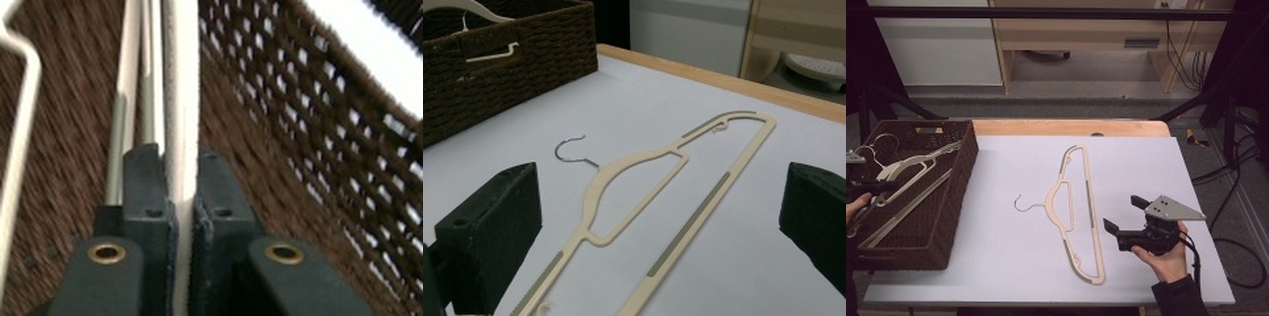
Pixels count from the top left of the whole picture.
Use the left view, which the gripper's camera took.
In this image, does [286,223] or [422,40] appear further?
[286,223]

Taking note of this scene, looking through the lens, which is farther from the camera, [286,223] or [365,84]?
[286,223]

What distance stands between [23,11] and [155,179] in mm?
214

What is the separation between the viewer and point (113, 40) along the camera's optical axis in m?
0.265

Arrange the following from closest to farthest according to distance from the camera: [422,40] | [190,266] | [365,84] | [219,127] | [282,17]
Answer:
1. [190,266]
2. [422,40]
3. [365,84]
4. [282,17]
5. [219,127]

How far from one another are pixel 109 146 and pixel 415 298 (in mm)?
163

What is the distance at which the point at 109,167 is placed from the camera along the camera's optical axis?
0.226 m

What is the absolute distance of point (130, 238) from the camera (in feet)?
0.256

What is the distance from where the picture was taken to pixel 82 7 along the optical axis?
0.271 m

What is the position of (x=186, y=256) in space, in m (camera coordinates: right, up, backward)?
(-0.005, -0.019, -0.086)

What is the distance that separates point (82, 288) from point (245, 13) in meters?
0.217

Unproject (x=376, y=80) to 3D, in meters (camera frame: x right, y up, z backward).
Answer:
(0.068, 0.033, -0.207)

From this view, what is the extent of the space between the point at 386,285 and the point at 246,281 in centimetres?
18.8

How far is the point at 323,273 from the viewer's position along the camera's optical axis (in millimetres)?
71

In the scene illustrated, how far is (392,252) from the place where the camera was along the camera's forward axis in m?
0.232

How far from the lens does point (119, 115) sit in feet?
0.785

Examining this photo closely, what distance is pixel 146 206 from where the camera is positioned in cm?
8.2

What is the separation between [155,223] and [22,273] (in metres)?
0.143

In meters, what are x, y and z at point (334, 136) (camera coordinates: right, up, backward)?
(0.057, 0.011, -0.232)

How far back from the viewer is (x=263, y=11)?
0.240m

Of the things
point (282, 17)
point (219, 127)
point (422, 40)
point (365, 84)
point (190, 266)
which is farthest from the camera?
point (219, 127)

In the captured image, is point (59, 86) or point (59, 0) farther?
point (59, 0)

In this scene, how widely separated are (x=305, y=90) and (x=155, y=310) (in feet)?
0.586
